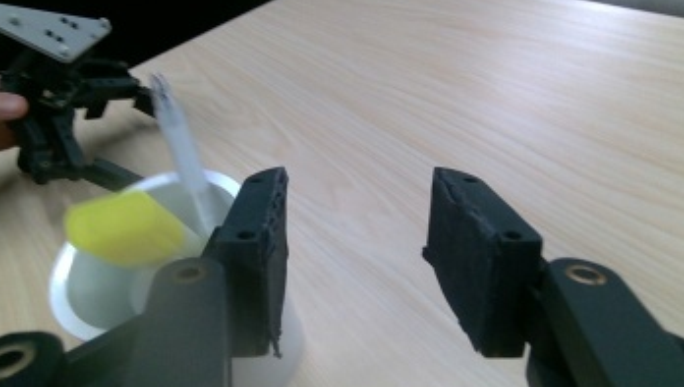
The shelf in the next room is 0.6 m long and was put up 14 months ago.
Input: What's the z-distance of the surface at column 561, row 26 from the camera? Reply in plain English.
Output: The surface at column 561, row 26 has a depth from the camera of 16.5 inches.
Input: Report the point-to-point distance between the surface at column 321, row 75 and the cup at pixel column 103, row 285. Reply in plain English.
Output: The 3D distance between the surface at column 321, row 75 and the cup at pixel column 103, row 285 comes to 11.9 inches.
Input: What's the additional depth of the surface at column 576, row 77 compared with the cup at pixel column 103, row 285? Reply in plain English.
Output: The range offset of the surface at column 576, row 77 beyond the cup at pixel column 103, row 285 is 6.7 inches.
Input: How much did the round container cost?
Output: The photo can't tell me that.
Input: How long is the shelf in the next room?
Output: 0.6 m
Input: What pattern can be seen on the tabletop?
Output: It has a light wood grain pattern with fine streaks.
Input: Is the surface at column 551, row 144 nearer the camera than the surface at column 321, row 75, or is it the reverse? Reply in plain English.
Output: When the surface at column 551, row 144 and the surface at column 321, row 75 are compared by distance to the camera, the closer is the surface at column 551, row 144.
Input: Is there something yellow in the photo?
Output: Yes, there is.
